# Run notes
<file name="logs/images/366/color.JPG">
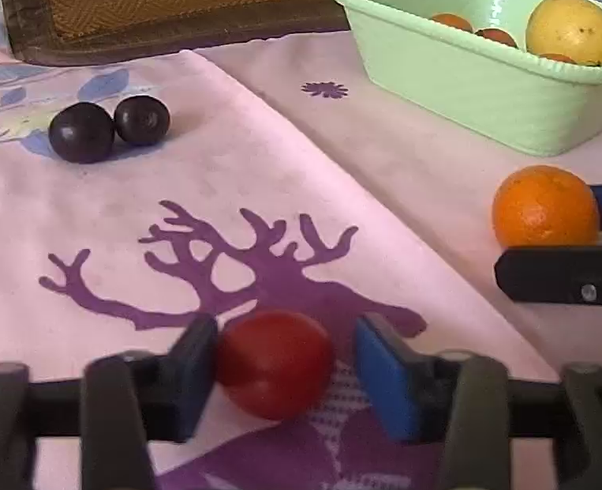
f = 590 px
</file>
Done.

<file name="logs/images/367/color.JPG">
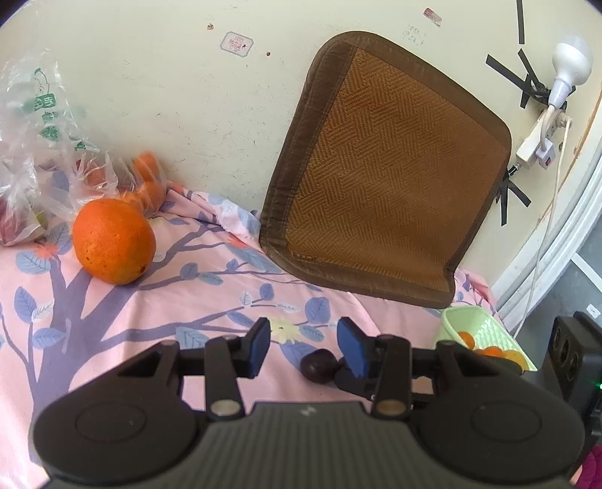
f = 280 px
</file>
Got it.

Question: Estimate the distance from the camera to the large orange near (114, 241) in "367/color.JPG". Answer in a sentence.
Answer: The scene depth at the large orange near (114, 241) in "367/color.JPG" is 6.3 inches.

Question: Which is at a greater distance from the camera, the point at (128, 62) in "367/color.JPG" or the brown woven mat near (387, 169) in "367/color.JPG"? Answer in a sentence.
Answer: Of the point at (128, 62) in "367/color.JPG" and the brown woven mat near (387, 169) in "367/color.JPG", the one sitting further away is the brown woven mat near (387, 169) in "367/color.JPG".

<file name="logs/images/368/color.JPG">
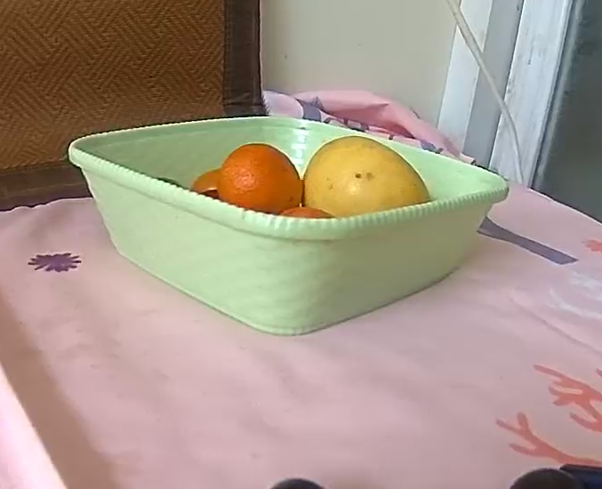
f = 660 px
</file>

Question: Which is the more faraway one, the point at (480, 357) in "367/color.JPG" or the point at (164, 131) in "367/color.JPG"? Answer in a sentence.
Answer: In terms of distance to the camera, between the point at (480, 357) in "367/color.JPG" and the point at (164, 131) in "367/color.JPG" the larger belongs to the point at (164, 131) in "367/color.JPG".

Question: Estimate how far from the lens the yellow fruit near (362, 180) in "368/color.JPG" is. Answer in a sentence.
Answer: The scene depth at the yellow fruit near (362, 180) in "368/color.JPG" is 11.6 inches.

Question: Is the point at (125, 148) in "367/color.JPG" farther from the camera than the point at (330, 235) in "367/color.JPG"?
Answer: No

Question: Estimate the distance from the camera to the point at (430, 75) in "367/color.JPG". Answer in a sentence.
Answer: The camera sees the point at (430, 75) in "367/color.JPG" at a depth of 11.4 inches.

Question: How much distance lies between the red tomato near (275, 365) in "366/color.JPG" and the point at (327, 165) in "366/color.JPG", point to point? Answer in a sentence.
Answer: In the real scene, the red tomato near (275, 365) in "366/color.JPG" and the point at (327, 165) in "366/color.JPG" are separated by 4.5 inches, point to point.

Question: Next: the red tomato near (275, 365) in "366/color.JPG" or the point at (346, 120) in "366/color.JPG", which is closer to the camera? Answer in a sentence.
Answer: Weighing the red tomato near (275, 365) in "366/color.JPG" against the point at (346, 120) in "366/color.JPG" for camera distance, the nearer is the red tomato near (275, 365) in "366/color.JPG".

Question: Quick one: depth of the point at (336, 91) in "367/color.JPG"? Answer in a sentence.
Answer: Measured from the camera, the point at (336, 91) in "367/color.JPG" is 11.4 inches away.

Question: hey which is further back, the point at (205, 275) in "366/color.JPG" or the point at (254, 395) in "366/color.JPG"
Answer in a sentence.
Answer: In terms of distance to the camera, between the point at (205, 275) in "366/color.JPG" and the point at (254, 395) in "366/color.JPG" the larger belongs to the point at (205, 275) in "366/color.JPG".

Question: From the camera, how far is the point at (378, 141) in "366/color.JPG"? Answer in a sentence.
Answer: From the lens, the point at (378, 141) in "366/color.JPG" is about 10.7 inches away.

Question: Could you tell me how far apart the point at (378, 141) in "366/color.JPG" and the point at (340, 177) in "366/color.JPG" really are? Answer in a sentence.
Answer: Going straight from the point at (378, 141) in "366/color.JPG" to the point at (340, 177) in "366/color.JPG" covers 2.0 inches.

